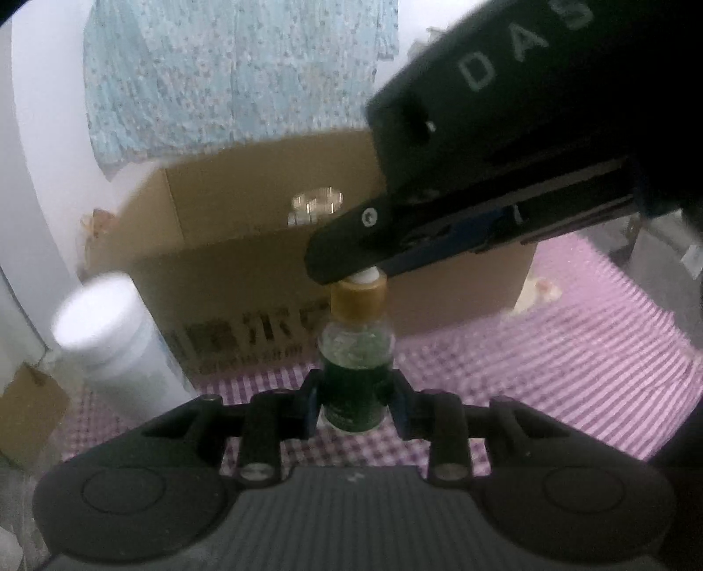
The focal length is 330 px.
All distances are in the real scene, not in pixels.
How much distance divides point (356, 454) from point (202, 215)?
31.2 cm

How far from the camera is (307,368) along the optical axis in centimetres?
22.6

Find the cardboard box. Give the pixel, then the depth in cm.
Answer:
[246,281], 17.5 cm

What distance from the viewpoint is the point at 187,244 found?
0.152 meters

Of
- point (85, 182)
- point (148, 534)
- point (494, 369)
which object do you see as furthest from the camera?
point (85, 182)

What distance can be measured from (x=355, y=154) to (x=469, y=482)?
1.234 feet

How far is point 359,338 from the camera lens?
0.113 m

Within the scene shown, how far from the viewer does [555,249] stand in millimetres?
328

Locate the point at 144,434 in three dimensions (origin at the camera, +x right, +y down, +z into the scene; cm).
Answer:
(-5.6, 3.5, 6.9)

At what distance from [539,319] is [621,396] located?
10.0cm

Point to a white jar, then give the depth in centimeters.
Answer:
(110, 347), 11.1 centimeters

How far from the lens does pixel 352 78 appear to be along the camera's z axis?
1194mm

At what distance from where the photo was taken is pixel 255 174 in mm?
344

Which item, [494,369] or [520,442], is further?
[494,369]

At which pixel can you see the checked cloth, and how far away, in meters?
(549,365), 0.217 meters

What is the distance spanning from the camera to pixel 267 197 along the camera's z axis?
14.35 inches

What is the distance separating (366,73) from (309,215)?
126.3 centimetres

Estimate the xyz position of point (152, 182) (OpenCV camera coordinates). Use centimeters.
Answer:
(-20.2, -11.7, 26.7)

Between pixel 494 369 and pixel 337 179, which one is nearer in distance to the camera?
pixel 494 369

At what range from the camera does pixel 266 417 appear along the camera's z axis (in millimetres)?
88
